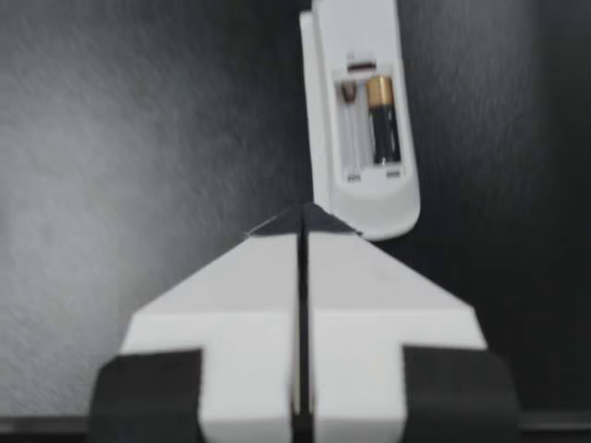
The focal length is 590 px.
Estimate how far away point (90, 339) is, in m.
0.318
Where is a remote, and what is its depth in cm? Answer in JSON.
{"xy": [364, 185], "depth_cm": 30.1}
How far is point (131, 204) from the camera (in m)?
0.333
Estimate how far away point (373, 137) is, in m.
0.309
